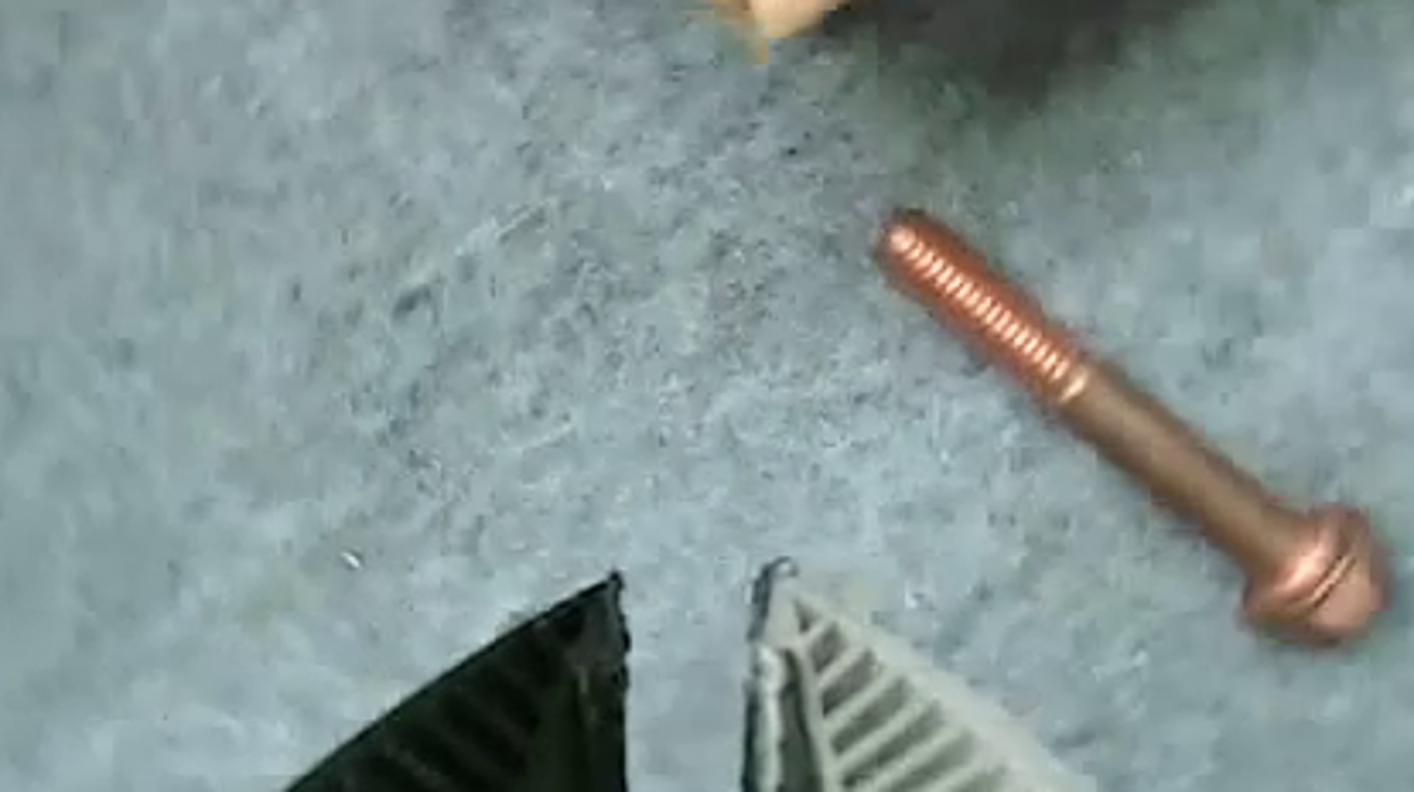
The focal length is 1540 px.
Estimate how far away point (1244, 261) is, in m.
0.188
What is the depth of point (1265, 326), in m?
0.190
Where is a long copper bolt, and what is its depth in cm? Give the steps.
Pixel: (1125, 431)
Edge pixels: (905, 291), (1378, 616)
Span in pixels = √((1378 - 905)² + (616 - 291)²) = 574 px
Actual span ≈ 7.2 cm
Depth = focal length × actual span / span in pixels = 1540 × 7.2 / 574 = 19.3 cm
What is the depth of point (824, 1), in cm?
13.6
